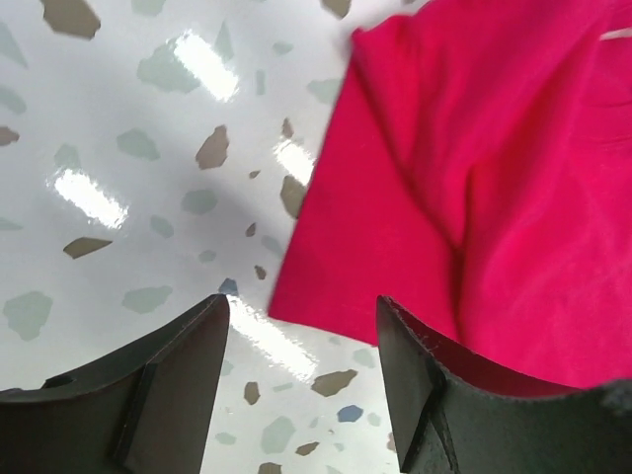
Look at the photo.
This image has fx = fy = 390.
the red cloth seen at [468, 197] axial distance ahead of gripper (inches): 2.7
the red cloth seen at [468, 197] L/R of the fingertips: right
